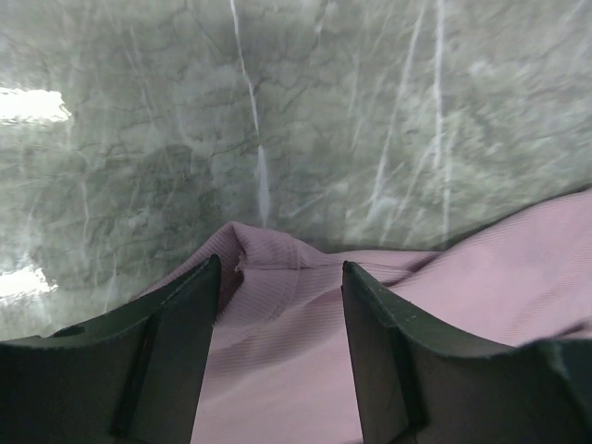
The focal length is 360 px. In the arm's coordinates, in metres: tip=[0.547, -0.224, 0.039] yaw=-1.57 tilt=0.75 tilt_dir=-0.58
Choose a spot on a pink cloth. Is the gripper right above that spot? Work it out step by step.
Pink cloth: pixel (512, 286)
Going straight down, the gripper lands at: (272, 261)
Offset right in the image ~ 0.175 m
Offset up in the image ~ -0.047 m
Image right, in the arm's axes = (cos(yaw), sin(yaw)) = (cos(-1.57), sin(-1.57)) = (0.001, -1.000)
Image up, in the arm's axes = (-sin(yaw), cos(yaw)) = (1.000, 0.001)
Move = offset right * image right + offset up * image up = 0.175 * (0.001, -1.000) + (-0.047) * (1.000, 0.001) = (-0.047, -0.175) m
Target = tip + move = (0.547, -0.224) + (-0.047, -0.175) = (0.500, -0.399) m
Length of the move = sqrt((-0.047)**2 + (-0.175)**2) = 0.181 m
Lined up (within 0.02 m)? 0.181 >= 0.02, so no
